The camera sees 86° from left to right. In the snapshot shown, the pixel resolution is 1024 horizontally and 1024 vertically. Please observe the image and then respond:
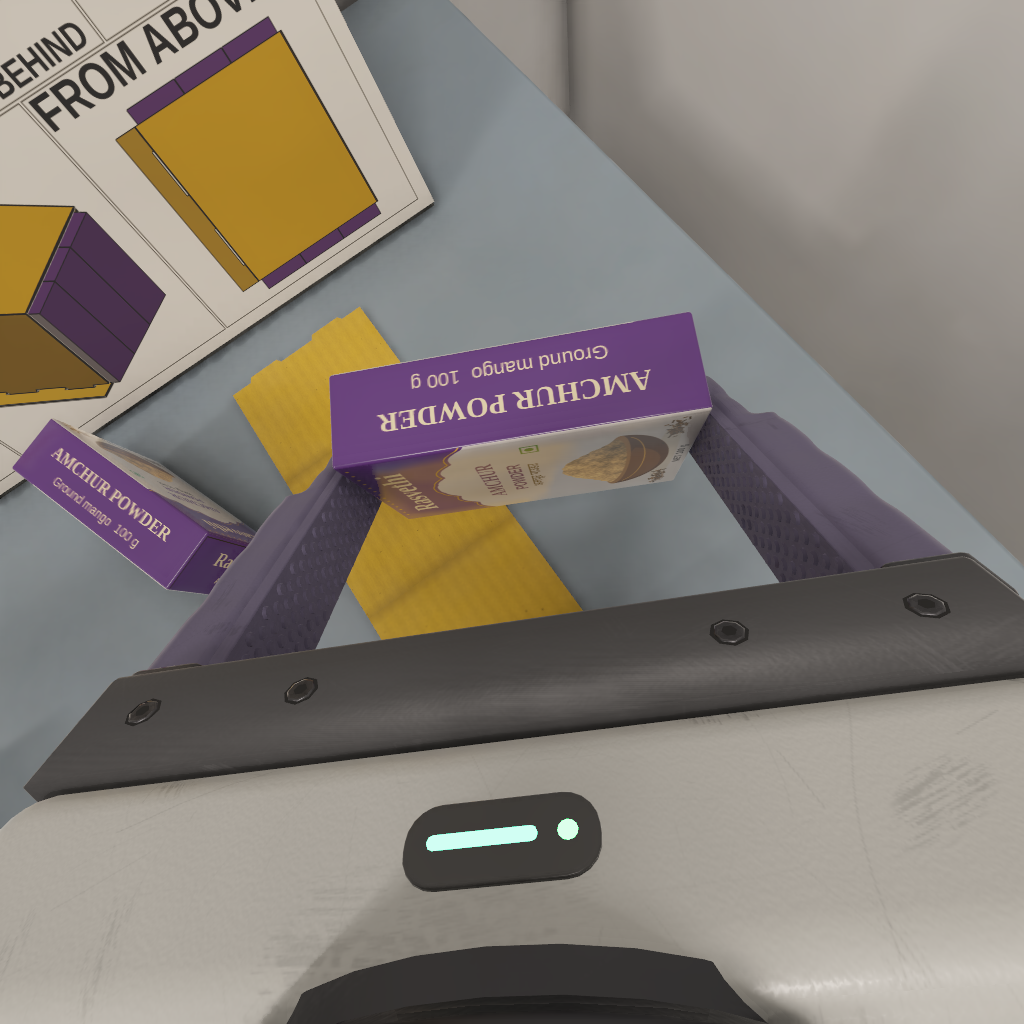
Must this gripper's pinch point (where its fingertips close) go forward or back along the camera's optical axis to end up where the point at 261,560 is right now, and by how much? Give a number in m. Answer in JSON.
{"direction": "back", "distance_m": 0.073}

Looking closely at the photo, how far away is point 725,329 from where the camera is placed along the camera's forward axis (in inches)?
12.69

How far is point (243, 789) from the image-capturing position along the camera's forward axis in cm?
6.3

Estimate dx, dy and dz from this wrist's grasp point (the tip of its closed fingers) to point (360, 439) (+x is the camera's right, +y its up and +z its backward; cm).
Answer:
(-5.1, -0.6, 3.9)

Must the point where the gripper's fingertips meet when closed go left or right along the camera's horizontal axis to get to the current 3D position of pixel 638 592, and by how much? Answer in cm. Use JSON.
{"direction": "right", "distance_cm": 6.3}

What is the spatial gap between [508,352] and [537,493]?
6.8 cm

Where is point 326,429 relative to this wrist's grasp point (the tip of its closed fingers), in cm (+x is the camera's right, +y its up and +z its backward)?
(-12.0, 2.3, -13.3)

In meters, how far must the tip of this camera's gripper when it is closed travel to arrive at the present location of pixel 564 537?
0.112

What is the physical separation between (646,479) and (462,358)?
0.300 feet

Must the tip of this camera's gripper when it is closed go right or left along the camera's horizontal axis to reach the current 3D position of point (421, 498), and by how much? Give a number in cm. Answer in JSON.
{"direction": "left", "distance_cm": 3.9}

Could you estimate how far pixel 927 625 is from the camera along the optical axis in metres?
0.066

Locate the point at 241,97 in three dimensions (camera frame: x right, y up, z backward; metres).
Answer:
(-0.146, 0.223, -0.295)

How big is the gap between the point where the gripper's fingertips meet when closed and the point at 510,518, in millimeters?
110

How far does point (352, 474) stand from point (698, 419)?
0.350 feet

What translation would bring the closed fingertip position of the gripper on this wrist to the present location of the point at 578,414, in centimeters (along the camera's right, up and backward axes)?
(1.5, 0.0, 4.7)

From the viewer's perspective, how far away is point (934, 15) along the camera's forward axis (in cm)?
29.6

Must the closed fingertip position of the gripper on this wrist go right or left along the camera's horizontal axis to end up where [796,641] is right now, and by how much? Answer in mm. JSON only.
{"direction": "right", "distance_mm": 30}

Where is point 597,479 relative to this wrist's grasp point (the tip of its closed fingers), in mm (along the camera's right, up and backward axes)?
(28, -16, -4)

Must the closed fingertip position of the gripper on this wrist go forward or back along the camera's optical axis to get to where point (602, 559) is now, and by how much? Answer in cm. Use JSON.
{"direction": "forward", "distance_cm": 9.5}

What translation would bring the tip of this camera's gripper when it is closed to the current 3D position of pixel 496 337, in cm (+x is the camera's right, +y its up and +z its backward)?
(-1.4, 8.0, -13.4)
